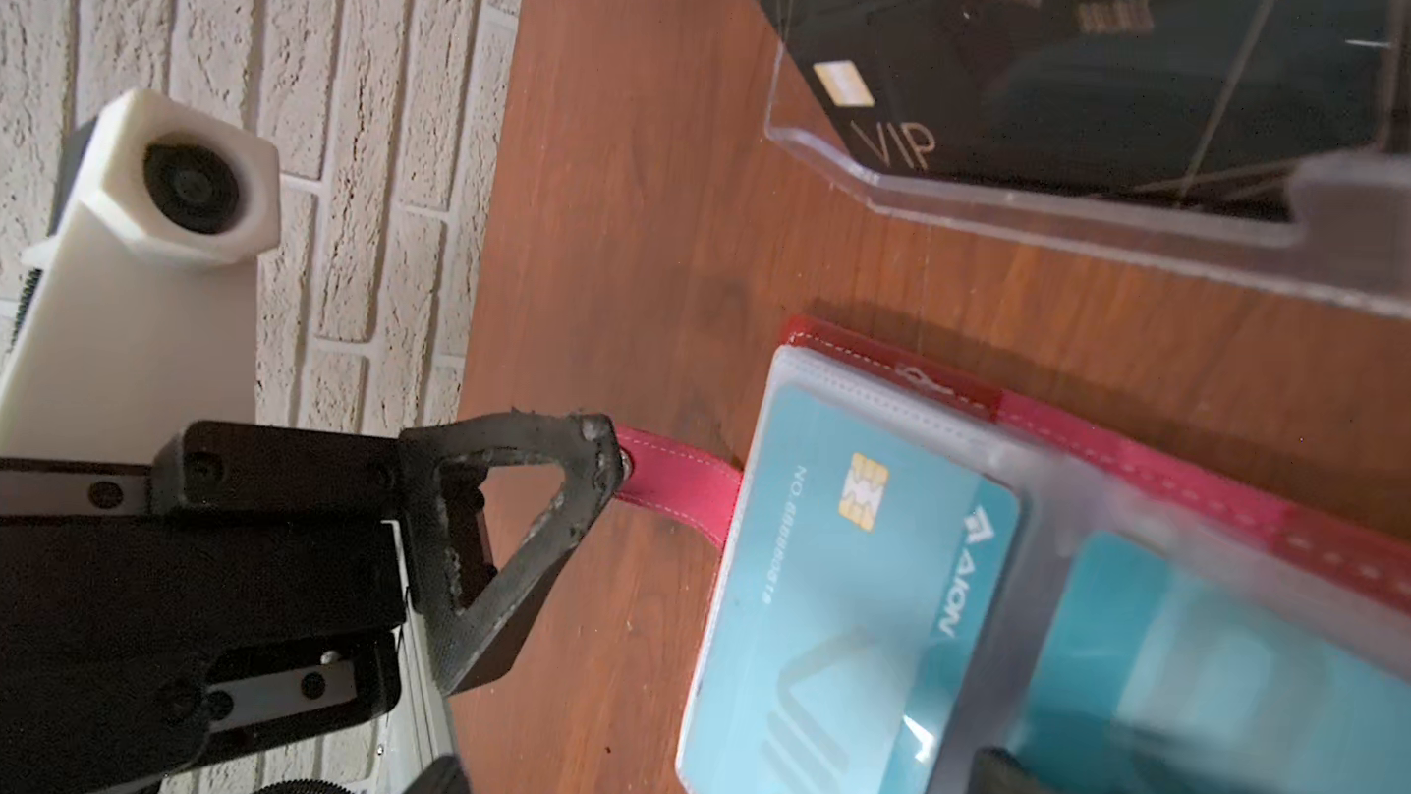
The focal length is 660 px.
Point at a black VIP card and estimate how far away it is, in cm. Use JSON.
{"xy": [1087, 16], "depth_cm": 7.1}
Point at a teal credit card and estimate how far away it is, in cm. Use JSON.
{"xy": [871, 547], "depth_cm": 11.1}
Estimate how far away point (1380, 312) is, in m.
0.073
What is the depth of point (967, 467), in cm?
9.9
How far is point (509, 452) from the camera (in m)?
0.159
